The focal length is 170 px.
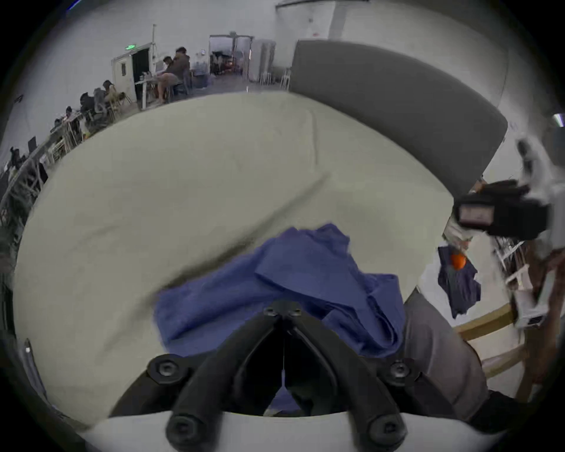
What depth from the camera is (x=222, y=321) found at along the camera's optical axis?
0.387ft

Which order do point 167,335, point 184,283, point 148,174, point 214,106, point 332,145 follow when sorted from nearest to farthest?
point 167,335
point 184,283
point 148,174
point 332,145
point 214,106

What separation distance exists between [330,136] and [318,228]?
17.39 inches

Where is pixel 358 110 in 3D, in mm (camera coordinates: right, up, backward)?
(439, 672, -754)

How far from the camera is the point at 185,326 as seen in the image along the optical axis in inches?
4.27

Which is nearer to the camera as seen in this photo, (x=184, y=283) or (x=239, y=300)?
(x=239, y=300)

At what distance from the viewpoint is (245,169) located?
342 millimetres

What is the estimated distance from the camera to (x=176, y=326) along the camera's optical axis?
10.6cm

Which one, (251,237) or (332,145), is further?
(332,145)

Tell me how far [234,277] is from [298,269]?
0.255 ft

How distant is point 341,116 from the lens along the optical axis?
76.8 centimetres

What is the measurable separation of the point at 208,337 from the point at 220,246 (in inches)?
5.33

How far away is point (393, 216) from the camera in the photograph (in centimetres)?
32.0

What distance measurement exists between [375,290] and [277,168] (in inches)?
12.08

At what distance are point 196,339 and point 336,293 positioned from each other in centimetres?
12.2

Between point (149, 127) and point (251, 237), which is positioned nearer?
point (251, 237)

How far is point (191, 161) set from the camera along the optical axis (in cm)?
34.6

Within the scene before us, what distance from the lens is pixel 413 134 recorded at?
1.845 feet

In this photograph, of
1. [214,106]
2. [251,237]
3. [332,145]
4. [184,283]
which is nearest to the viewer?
[184,283]

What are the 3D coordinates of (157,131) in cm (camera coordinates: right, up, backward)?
(-48.7, 37.3, -46.4)

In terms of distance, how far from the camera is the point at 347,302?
0.385 ft

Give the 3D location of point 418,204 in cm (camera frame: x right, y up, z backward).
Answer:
(38.4, 6.4, -37.3)

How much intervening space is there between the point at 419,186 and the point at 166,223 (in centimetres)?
71.1
